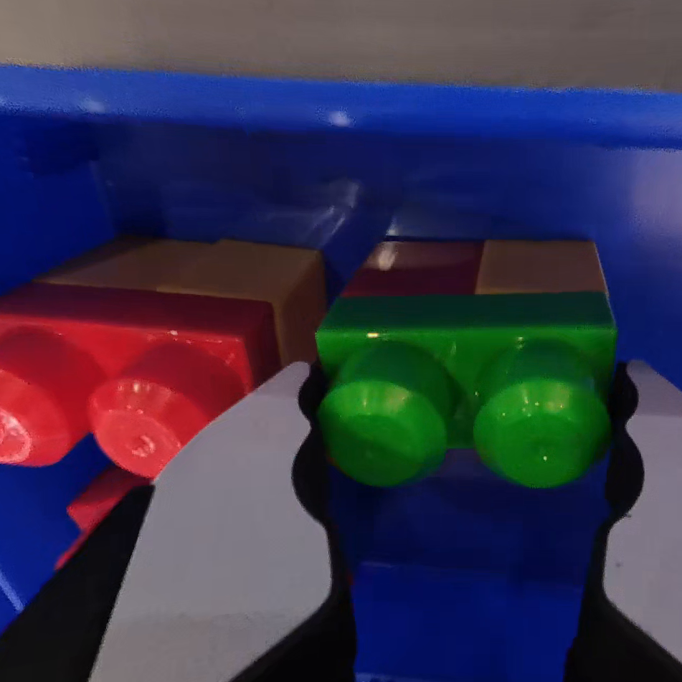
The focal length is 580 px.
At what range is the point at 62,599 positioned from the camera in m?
0.078

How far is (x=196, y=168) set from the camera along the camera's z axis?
18.3 centimetres

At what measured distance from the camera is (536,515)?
0.209 meters

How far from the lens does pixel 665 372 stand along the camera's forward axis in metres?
0.168

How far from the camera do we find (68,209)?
0.185 meters

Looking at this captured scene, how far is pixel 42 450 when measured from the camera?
0.140m
